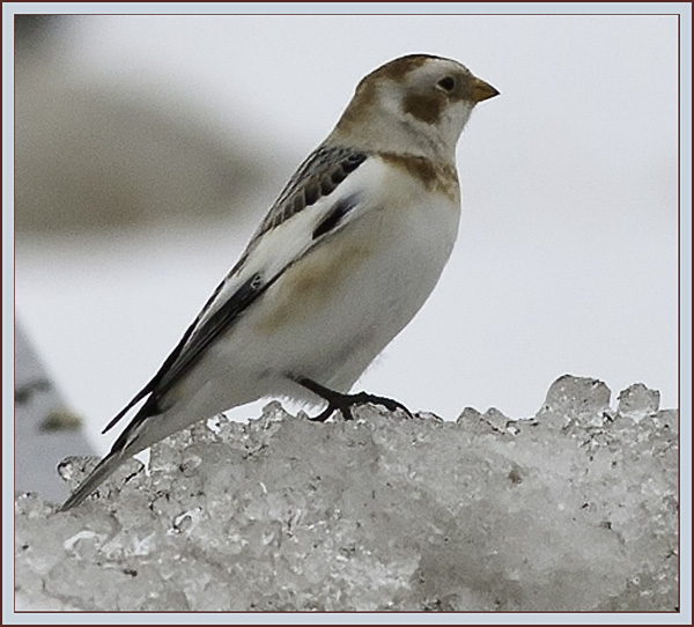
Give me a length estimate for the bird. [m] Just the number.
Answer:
0.153
